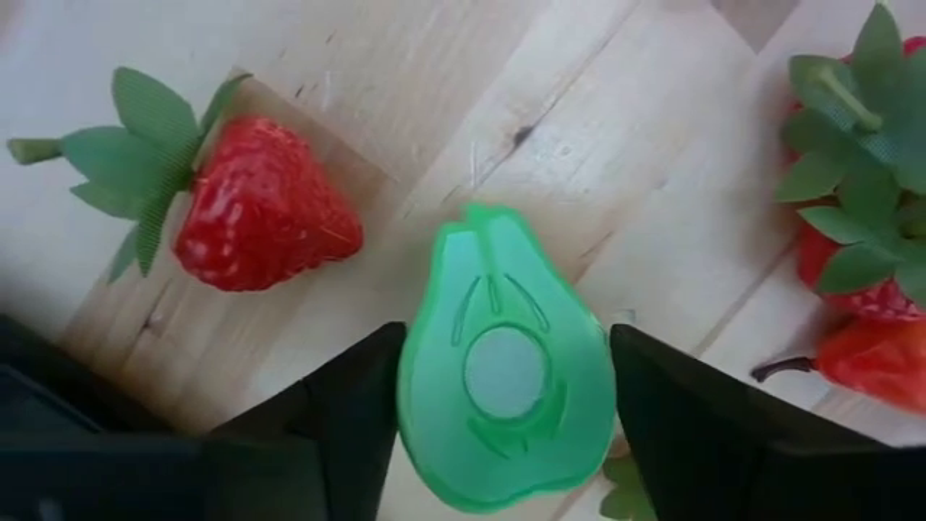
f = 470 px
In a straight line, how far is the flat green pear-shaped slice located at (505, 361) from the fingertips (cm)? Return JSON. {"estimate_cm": 2.3}
